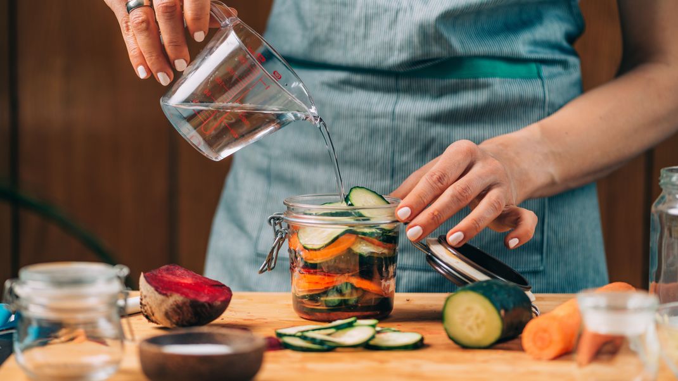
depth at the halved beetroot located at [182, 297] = 0.956 metres
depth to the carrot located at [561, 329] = 0.900 metres
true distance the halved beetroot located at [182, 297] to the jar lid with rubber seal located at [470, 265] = 0.249 metres
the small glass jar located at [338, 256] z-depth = 0.970 metres
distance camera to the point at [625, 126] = 1.215 metres
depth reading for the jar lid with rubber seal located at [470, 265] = 1.002 metres
